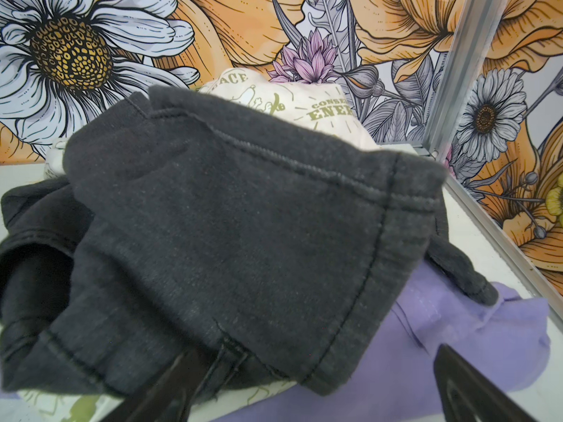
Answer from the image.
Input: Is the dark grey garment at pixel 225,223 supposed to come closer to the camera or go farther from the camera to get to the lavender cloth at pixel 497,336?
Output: farther
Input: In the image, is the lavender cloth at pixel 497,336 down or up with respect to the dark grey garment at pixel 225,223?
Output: down
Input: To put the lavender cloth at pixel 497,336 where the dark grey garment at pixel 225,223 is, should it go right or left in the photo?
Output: left
